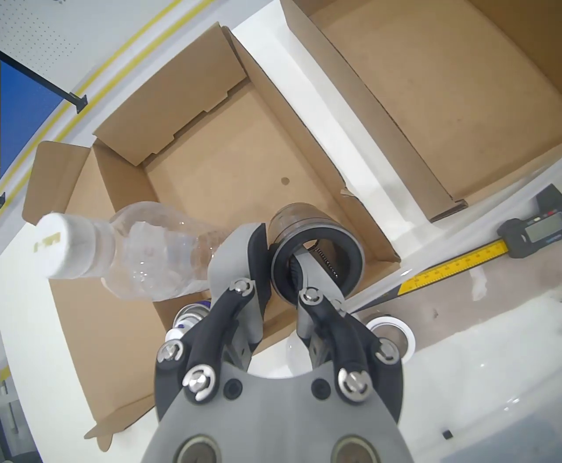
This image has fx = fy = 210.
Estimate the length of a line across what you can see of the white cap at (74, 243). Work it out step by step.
Real size ≈ 2.9 cm
Edge pixels: (71, 278), (77, 215)
Size in the image = √((77 − 71)² + (278 − 215)²) = 63 px
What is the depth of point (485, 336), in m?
0.186
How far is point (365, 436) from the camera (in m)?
0.049
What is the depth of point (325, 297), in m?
0.092
